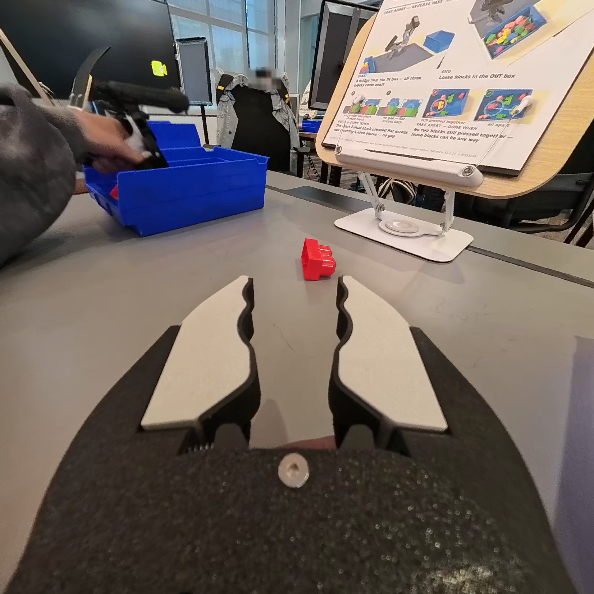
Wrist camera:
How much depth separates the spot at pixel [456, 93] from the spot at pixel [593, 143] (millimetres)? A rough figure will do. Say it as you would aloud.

Seven hundred eighty-six millimetres

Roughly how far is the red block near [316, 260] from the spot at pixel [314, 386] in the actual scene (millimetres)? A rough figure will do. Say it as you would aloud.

One hundred sixty-three millimetres

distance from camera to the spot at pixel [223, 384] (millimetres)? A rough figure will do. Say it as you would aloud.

Seventy millimetres

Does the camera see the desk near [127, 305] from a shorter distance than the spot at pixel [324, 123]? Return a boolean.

True

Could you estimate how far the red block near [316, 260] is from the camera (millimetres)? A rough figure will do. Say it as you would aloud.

Three hundred sixteen millimetres

